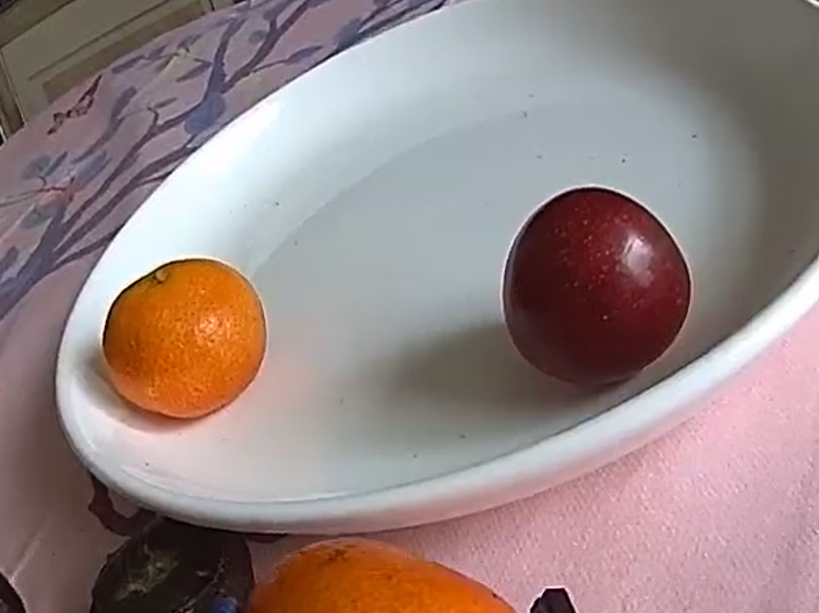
Suppose a half-photo thumbnail must include the red plum. Which half, left or right, should it show?
(A) left (B) right

B

Pulling a string tight with the red plum as the anchor and the small orange at column 187, row 337 as the far end, which way does it stretch in the image, left or right?
(A) left (B) right

A

